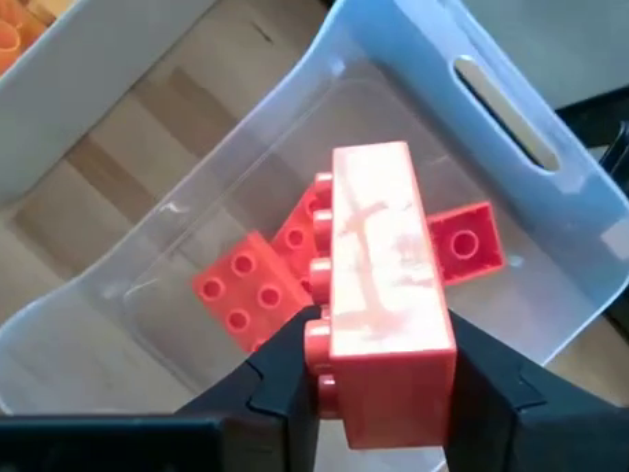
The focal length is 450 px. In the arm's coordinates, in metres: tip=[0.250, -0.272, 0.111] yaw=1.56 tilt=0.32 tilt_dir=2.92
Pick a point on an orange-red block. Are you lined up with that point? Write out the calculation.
Orange-red block: at (374, 275)
Going straight down, the gripper lands at: (375, 324)
Error right in the picture ≈ -0.004 m
Error up in the picture ≈ 0.015 m
Picture right, in the arm's axes = (cos(yaw), sin(yaw)) = (cos(1.56), sin(1.56)) = (0.011, 1.000)
Picture up, in the arm's axes = (-sin(yaw), cos(yaw)) = (-1.000, 0.011)
Move = error right * picture right + error up * picture up = -0.004 * (0.011, 1.000) + 0.015 * (-1.000, 0.011) = (-0.015, -0.004) m
Goal = tip + move = (0.250, -0.272) + (-0.015, -0.004) = (0.235, -0.276) m
Distance to move = sqrt((-0.015)^2 + (-0.004)^2) = 0.016 m
Lined up (within 0.02 m)? 0.016 < 0.02, so yes
